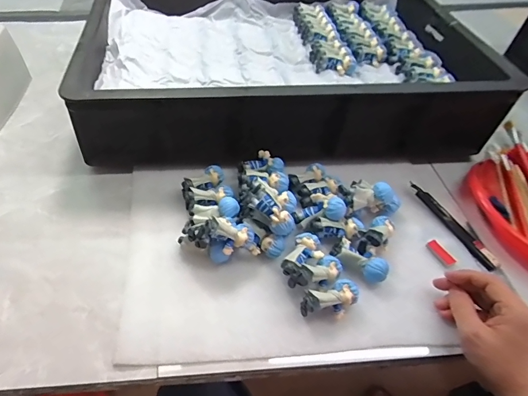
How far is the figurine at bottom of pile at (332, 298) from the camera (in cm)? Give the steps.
Edges: (302, 298), (358, 298)
Real size ~ 5.8 cm
Size in the image = 358 - 302 = 56 px
Focal length ~ 370 px
Depth = focal length * real size / size in the image = 370 * 5.8 / 56 = 38.3 cm
